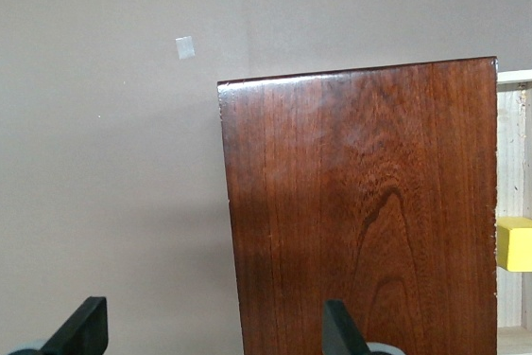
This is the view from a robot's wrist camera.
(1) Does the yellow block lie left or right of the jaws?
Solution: right
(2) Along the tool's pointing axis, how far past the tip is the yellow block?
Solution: 23.2 centimetres
